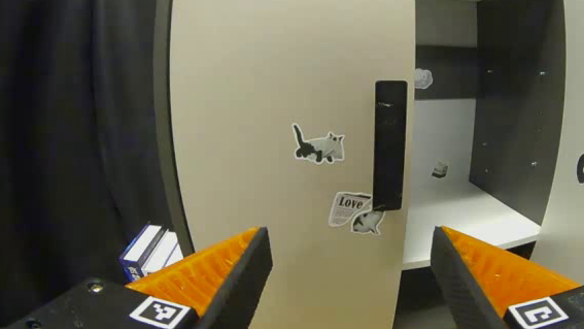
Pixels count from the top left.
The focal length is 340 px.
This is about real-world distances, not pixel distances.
The estimated distance from the point at column 345, row 306 to the point at column 237, row 167 is 0.27 m.
The depth of the point at column 345, row 306 is 0.43 m.
In terms of distance to the camera, between the point at column 215, row 310 and the point at column 555, row 1 the larger belongs to the point at column 555, row 1.
Straight-line distance, the point at column 442, row 319 to the point at column 581, row 75: 0.52 m.
By my estimate, the point at column 442, row 319 is 0.51 m from the camera.
